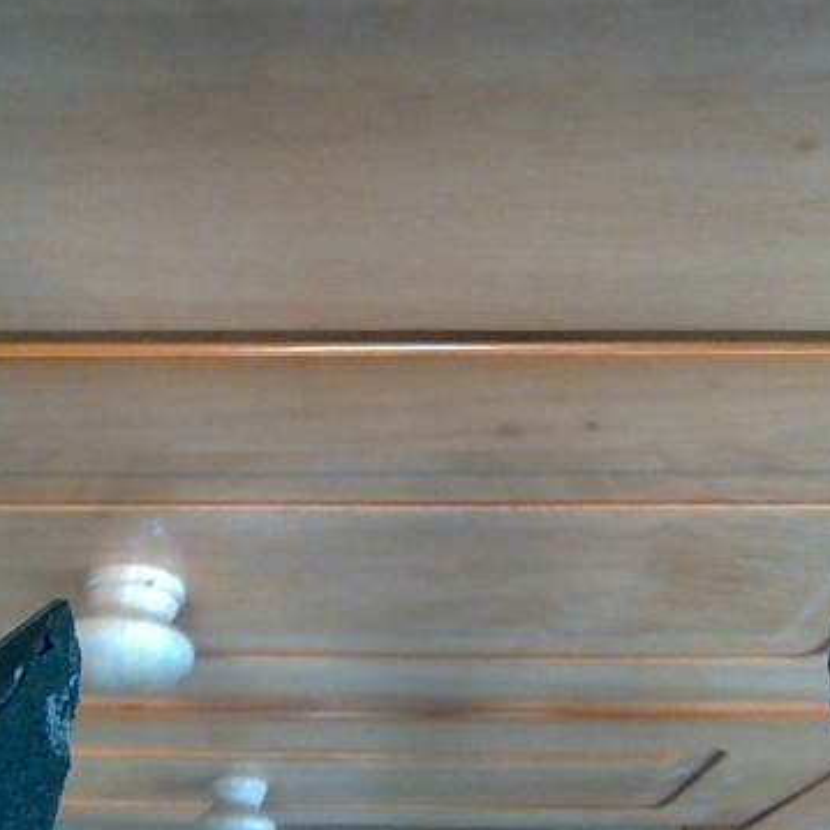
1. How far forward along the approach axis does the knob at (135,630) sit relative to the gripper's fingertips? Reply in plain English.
Only counting the approach direction, the knob at (135,630) is forward of the fingertip plane by 4.6 cm.
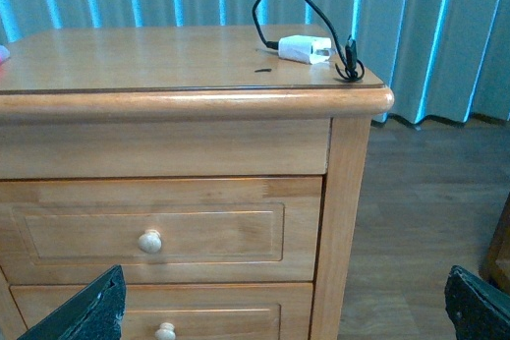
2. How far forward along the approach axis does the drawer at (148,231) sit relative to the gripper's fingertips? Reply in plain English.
Only counting the approach direction, the drawer at (148,231) is forward of the fingertip plane by 27.7 cm.
